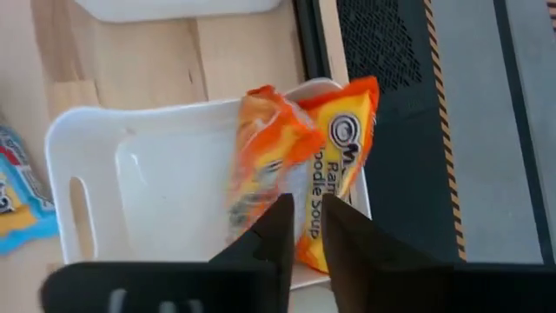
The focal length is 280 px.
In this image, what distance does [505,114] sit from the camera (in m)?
1.364

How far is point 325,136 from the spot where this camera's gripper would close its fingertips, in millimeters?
82

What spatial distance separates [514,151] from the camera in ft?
4.477

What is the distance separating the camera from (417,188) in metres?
1.191

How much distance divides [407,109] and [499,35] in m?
1.228

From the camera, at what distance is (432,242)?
1.212m

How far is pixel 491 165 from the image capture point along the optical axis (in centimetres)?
133.5

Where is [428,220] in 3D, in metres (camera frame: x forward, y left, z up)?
(1.208, -0.642, -0.270)

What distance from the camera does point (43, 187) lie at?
22.7cm

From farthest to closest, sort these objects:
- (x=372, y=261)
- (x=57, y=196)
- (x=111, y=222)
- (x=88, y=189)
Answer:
(x=111, y=222)
(x=88, y=189)
(x=57, y=196)
(x=372, y=261)

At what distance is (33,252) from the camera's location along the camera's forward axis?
9.00 inches

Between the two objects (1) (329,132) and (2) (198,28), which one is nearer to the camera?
(1) (329,132)

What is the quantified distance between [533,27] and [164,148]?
194.3cm

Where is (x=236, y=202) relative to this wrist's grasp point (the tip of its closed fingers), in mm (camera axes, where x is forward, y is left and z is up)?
(73, 39, -10)

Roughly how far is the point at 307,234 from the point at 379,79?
1.638ft

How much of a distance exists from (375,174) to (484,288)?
1.156 meters

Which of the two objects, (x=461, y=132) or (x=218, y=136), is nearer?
(x=218, y=136)

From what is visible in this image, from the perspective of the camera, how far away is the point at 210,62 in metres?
0.261

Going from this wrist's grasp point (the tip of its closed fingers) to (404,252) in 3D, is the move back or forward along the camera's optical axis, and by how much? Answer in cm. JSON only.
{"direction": "back", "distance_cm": 4.7}

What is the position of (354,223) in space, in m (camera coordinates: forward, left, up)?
(0.078, -0.020, -0.018)

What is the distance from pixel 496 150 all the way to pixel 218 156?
5.094 ft

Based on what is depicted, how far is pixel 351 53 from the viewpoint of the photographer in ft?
1.922

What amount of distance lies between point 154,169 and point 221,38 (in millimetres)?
135

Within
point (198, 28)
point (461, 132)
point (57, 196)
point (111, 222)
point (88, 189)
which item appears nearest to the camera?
point (57, 196)

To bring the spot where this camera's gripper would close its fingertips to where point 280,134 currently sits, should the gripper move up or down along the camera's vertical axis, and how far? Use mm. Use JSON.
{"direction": "up", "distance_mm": 33}

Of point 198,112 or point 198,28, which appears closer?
point 198,112

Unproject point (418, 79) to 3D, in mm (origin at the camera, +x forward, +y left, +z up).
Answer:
(616, -304, 174)
